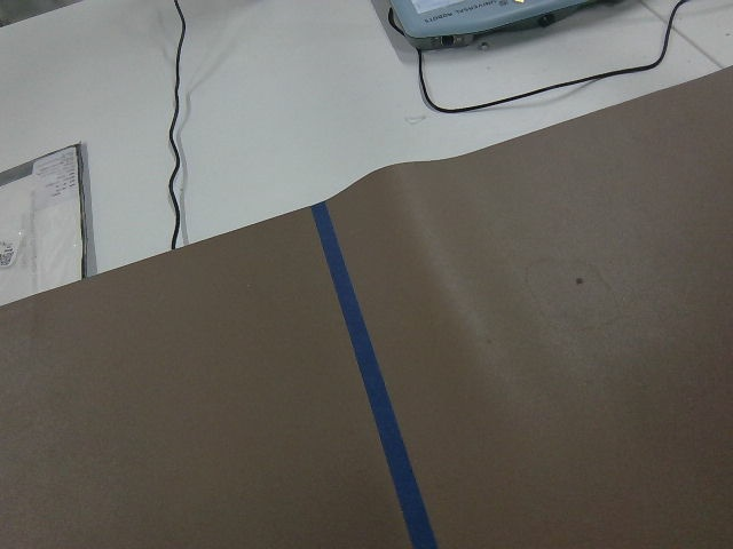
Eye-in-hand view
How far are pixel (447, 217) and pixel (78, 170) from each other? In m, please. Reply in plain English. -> About 0.455 m, straight-line.
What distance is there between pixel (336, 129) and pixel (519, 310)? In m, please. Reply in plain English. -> The distance is about 0.341 m.
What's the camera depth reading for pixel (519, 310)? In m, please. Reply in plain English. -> That's 0.281 m.
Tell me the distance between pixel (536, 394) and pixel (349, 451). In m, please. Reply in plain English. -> It's about 0.093 m.
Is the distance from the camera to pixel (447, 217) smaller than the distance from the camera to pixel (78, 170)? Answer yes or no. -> Yes
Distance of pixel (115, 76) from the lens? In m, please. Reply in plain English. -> 0.684 m, roughly.
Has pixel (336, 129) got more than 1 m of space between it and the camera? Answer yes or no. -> No
